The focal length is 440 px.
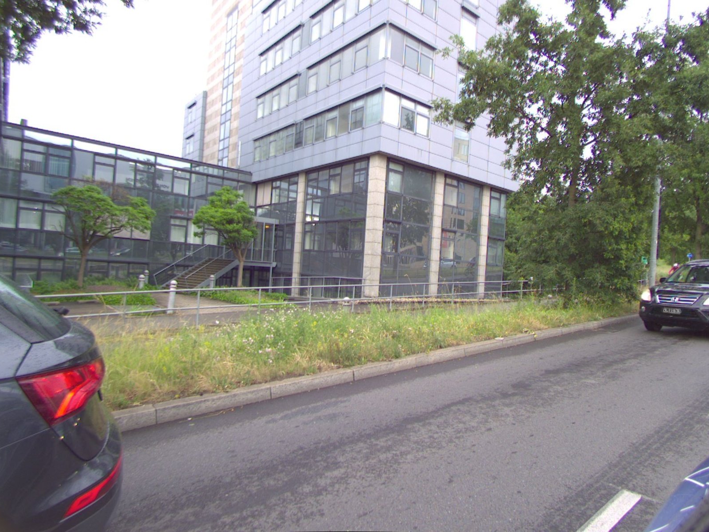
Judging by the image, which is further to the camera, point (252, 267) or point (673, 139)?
point (252, 267)

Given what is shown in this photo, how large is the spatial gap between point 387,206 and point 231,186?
1507 cm

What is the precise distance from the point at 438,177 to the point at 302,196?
910cm

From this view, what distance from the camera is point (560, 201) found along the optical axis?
47.5 ft

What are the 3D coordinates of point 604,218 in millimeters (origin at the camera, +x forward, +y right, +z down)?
(11422, 6426, -1174)

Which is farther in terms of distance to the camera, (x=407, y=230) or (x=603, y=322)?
(x=407, y=230)

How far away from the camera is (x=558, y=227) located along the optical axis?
1313 cm

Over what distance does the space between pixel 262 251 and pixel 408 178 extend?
471 inches

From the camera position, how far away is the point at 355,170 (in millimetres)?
25817

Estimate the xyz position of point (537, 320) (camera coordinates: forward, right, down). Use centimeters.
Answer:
(978, 402, 115)

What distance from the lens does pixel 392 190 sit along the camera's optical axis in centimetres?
2490

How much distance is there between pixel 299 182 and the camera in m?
30.2

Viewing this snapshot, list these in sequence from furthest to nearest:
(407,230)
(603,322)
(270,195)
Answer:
(270,195) → (407,230) → (603,322)

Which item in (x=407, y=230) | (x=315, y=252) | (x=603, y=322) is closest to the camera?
(x=603, y=322)

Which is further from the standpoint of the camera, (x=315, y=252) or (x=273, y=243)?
(x=273, y=243)

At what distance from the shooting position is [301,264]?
97.7 ft

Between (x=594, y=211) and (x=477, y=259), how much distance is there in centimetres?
1881

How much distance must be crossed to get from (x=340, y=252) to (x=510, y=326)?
18027 millimetres

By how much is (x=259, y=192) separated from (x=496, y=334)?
2954 centimetres

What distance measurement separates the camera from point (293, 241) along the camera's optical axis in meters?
30.5

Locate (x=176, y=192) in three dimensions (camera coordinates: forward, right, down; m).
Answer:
(34.16, -13.95, -5.56)

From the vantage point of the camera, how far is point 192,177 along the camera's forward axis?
3460 centimetres

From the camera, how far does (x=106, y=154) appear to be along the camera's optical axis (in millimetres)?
28456
